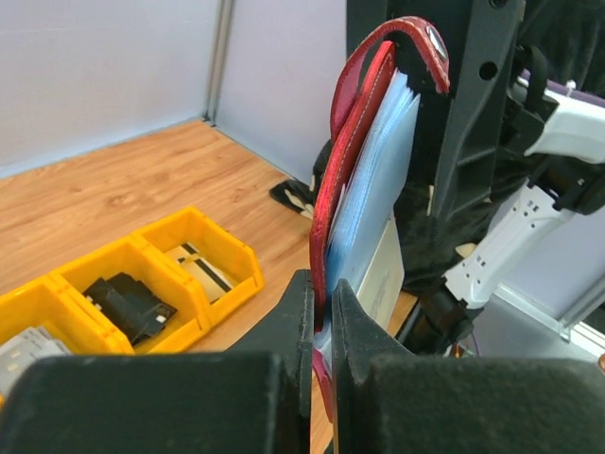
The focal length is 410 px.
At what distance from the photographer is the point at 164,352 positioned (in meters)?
0.53

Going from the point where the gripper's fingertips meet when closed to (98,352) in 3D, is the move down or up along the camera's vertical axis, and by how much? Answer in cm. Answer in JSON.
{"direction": "down", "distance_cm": 13.1}

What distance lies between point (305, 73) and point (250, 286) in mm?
544

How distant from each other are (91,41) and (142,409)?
89.4 centimetres

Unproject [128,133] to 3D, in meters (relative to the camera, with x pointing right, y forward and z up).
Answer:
(-0.390, 0.942, 0.209)

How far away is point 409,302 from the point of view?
788mm

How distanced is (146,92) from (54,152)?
23.6 cm

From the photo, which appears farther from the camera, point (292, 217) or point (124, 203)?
point (292, 217)

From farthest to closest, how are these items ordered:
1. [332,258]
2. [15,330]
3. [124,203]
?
[124,203] > [15,330] > [332,258]

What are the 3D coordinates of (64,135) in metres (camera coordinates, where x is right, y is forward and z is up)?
(-0.460, 0.818, 0.177)

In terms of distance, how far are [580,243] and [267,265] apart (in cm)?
62.1

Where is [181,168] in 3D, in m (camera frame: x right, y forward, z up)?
(-0.261, 0.904, 0.126)

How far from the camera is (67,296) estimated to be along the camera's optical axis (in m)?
0.51

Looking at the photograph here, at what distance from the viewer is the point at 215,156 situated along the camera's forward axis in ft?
3.19

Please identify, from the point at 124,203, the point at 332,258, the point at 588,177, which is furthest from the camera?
the point at 124,203

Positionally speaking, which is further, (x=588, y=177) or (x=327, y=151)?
(x=327, y=151)

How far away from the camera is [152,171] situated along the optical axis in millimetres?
870

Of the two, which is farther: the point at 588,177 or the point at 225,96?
the point at 225,96

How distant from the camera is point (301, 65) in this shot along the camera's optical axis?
0.95m

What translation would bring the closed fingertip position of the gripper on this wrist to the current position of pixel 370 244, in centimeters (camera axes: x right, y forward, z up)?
(1.9, 1.7, 1.3)

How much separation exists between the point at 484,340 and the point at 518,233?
30.9 cm

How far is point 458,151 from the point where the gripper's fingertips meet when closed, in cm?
7.9

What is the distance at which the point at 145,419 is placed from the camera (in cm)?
3.2

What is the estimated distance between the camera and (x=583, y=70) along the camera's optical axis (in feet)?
1.79

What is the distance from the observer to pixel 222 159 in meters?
0.97

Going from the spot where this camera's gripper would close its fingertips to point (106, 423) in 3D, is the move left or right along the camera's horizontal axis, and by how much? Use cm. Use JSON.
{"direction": "left", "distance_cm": 2.4}
